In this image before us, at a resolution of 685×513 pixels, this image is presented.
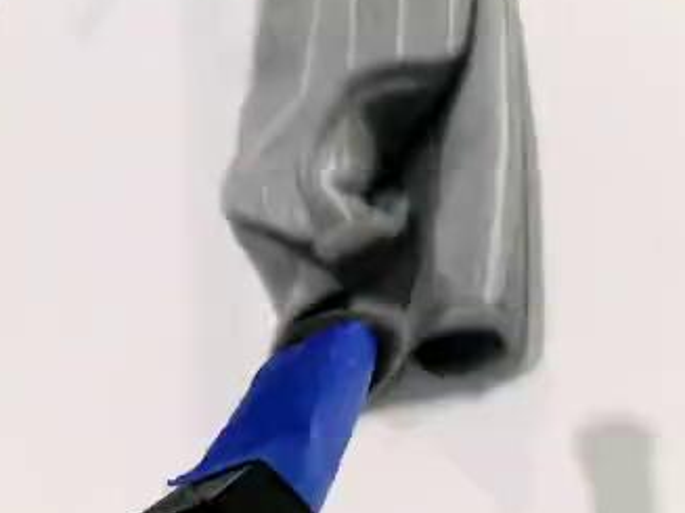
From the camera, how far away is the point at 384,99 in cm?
25.8

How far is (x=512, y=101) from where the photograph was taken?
24.8 cm

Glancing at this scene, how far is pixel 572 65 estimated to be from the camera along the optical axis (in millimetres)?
246

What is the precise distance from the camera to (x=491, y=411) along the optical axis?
235 millimetres

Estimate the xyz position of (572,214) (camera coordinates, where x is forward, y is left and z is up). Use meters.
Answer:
(0.232, -0.058, 0.010)

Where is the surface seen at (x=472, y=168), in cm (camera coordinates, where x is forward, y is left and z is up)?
(24.3, -3.4, 2.3)

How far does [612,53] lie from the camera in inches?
9.30

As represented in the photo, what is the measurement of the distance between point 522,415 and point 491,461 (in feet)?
0.046

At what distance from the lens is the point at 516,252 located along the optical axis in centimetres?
22.9

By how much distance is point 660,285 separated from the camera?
0.674 feet

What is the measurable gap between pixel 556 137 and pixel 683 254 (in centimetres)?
5.5

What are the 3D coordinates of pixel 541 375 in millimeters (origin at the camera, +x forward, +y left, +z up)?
(226, -48, -29)

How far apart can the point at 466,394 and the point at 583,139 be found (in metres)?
0.072

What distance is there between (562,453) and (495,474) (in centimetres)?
2.1

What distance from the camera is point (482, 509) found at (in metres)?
0.227

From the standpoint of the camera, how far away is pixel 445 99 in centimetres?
26.2
